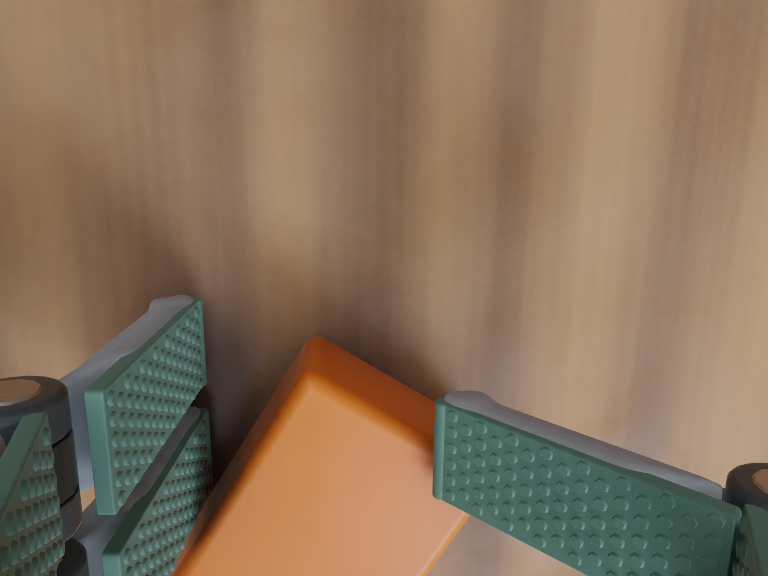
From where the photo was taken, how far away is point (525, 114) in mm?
181

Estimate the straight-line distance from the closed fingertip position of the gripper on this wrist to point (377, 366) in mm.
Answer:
28

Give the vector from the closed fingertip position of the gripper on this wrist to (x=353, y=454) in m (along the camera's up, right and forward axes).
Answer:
(-0.006, -0.003, -0.007)

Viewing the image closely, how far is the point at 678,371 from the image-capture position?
202mm

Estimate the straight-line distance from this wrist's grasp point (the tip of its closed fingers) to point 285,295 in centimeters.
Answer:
4.5

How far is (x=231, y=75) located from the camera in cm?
17.5

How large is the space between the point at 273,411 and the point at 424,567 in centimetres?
5.9

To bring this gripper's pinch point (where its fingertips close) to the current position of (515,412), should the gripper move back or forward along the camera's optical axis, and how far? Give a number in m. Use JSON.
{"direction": "back", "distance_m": 0.023}

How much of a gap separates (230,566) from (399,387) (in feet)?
0.22

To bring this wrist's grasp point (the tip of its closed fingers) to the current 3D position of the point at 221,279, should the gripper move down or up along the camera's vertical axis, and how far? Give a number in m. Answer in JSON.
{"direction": "up", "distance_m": 0.039}

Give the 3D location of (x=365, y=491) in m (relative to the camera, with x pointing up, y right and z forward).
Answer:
(-0.053, -0.005, 0.168)

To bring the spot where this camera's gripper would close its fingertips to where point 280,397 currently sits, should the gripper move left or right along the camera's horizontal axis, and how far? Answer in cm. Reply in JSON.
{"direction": "left", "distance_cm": 2.3}

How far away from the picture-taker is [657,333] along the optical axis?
0.20 metres

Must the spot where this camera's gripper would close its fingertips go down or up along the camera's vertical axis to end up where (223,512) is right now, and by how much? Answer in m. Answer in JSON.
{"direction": "down", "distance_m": 0.022}

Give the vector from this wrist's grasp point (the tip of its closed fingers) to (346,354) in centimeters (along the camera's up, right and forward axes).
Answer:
(1.7, -0.6, 1.6)

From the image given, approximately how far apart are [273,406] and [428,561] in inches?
2.34

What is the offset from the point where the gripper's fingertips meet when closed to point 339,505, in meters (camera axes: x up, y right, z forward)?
(-0.021, -0.006, -0.004)

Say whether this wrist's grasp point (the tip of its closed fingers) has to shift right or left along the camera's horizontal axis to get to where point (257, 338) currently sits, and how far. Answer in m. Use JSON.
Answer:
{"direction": "left", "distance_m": 0.033}

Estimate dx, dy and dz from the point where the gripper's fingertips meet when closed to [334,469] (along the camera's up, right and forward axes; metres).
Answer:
(-0.010, -0.008, -0.006)

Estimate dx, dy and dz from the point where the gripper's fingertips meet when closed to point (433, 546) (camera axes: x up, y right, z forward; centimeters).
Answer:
(-3.3, 1.9, 0.0)
